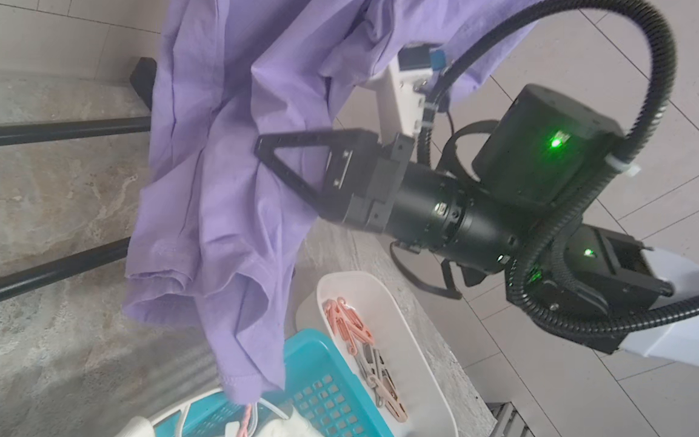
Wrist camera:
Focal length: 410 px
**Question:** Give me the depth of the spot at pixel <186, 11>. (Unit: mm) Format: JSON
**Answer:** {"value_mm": 281}

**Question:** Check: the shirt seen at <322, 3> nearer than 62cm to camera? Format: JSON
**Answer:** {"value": true}

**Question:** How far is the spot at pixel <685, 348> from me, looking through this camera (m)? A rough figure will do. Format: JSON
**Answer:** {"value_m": 0.32}

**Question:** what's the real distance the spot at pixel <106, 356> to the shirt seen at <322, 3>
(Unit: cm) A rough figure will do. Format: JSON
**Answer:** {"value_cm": 33}

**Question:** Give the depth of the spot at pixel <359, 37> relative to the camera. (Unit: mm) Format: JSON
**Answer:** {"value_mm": 288}

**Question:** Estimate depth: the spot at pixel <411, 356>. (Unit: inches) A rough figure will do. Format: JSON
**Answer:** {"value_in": 24}

